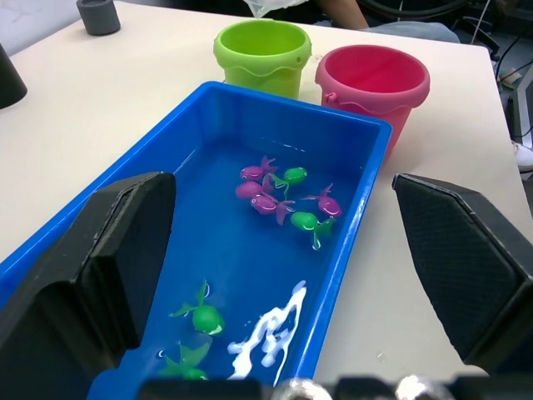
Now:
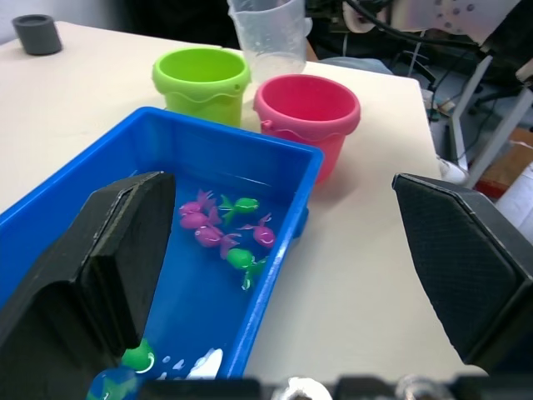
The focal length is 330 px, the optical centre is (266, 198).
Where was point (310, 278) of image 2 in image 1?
[375, 253]
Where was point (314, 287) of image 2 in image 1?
[379, 262]
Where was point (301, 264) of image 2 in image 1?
[366, 239]
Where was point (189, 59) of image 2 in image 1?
[250, 32]
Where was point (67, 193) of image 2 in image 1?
[144, 165]
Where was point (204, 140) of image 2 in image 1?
[267, 114]
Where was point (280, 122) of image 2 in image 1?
[344, 94]
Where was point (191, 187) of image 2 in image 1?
[253, 161]
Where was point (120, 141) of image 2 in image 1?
[188, 115]
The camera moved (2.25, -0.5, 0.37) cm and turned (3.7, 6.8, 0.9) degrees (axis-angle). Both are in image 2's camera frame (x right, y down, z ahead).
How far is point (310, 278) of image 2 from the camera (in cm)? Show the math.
Match in image 1: (375, 253)
Lens distortion: small
Corrected for the turn = (375, 253) rotated by (-3.7, -6.8, -0.9) degrees = (335, 272)
Shift in x = 335 - 310 = 25 px
Pixels from centre = 335 - 266 = 69 px
Depth = (focal length * move right - pixels from centre * move ahead) / shift = (330 * 2.25 - 69 * 0.37) / 25 = (742.5 - 25.53) / 25 = 716.97 / 25 = 28.7 cm
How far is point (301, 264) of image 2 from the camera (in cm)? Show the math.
Match in image 1: (366, 239)
Lens distortion: small
Corrected for the turn = (366, 239) rotated by (-3.7, -6.8, -0.9) degrees = (326, 258)
Shift in x = 326 - 301 = 25 px
Pixels from centre = 326 - 266 = 60 px
Depth = (focal length * move right - pixels from centre * move ahead) / shift = (330 * 2.25 - 60 * 0.37) / 25 = (742.5 - 22.2) / 25 = 720.3 / 25 = 28.8 cm
